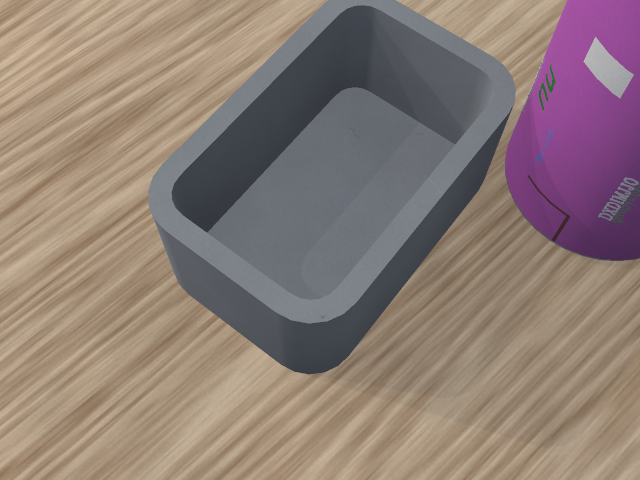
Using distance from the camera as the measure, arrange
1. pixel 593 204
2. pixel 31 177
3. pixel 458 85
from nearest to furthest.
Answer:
1. pixel 593 204
2. pixel 458 85
3. pixel 31 177

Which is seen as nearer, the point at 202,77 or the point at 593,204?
the point at 593,204

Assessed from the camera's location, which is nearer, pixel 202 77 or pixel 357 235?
pixel 357 235

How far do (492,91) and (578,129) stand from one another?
34 millimetres

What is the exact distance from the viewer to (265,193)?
0.889 ft

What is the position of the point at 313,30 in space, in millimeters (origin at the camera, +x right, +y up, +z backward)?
(-2, 65, -248)

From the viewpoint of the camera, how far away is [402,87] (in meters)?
0.28

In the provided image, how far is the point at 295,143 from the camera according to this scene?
0.28 m

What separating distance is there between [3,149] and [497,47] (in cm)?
18.6

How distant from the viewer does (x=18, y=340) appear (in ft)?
0.82

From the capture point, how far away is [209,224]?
26.2 cm

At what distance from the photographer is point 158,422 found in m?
0.24

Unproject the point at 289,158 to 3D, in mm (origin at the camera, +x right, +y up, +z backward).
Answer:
(-11, 28, -277)

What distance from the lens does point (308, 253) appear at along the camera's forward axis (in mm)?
261

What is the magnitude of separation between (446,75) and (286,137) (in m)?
0.06

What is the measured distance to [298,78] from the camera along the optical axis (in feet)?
0.83

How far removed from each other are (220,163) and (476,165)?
3.06 inches

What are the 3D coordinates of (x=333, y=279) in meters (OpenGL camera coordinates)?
(0.004, -0.013, -0.257)

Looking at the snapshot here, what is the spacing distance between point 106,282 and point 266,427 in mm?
71

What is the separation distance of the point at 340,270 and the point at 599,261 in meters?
0.09

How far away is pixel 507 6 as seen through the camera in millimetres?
313

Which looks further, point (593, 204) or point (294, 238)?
point (294, 238)

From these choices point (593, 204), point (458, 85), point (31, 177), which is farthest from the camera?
point (31, 177)
